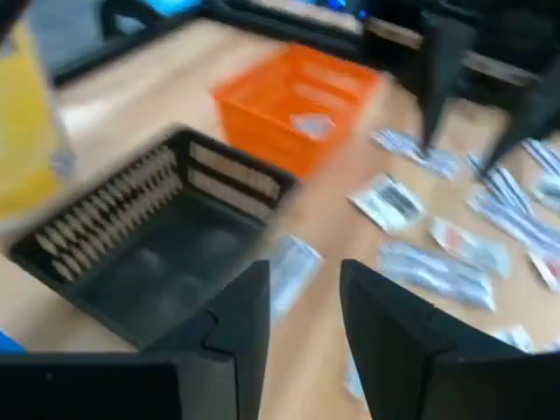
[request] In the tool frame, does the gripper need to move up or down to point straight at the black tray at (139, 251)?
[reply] down
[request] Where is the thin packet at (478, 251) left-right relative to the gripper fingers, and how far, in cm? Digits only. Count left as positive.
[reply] -16.6
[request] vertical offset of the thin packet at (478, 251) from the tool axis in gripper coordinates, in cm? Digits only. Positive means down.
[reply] 8.6
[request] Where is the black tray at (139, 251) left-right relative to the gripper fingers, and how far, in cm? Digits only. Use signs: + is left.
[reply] 11.2
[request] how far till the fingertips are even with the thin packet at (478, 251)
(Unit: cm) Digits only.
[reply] 19.7
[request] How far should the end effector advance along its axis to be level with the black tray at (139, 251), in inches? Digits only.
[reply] 6.4
